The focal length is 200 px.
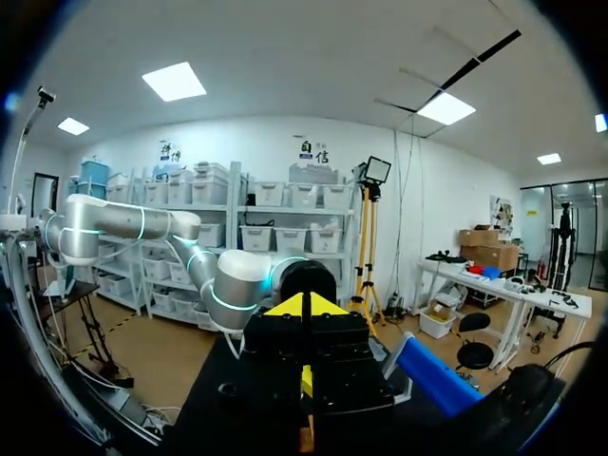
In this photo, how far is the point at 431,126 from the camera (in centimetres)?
222.3

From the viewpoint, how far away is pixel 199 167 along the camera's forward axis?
1741 millimetres

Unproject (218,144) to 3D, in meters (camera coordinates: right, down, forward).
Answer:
(-1.151, -0.999, 2.273)

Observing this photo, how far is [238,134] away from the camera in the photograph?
230.2cm

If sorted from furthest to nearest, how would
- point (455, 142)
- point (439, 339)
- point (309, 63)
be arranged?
1. point (455, 142)
2. point (439, 339)
3. point (309, 63)

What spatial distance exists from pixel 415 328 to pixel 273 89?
126.94 inches

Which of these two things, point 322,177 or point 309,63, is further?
point 322,177

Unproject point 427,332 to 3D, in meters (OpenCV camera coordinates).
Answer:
(1.399, 1.303, 1.788)

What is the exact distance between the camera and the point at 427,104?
1709 millimetres

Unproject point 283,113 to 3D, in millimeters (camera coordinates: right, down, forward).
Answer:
(-319, -1412, 2322)

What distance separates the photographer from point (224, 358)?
1.825 ft

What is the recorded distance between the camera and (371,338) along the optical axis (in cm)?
70.7

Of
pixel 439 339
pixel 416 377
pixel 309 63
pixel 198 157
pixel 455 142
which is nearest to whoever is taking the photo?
pixel 416 377

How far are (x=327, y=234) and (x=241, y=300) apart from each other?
58.83 inches

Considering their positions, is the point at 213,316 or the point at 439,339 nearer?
the point at 213,316

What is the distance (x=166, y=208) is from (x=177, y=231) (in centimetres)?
159.4

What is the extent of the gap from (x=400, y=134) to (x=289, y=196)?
195.3cm

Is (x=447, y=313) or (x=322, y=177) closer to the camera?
(x=447, y=313)

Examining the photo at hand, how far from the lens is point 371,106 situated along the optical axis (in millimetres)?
2029

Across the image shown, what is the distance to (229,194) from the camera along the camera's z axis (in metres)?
1.781

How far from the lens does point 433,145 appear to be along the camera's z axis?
2.638 m

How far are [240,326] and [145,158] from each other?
3114 mm

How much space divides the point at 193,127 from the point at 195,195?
4.050 feet
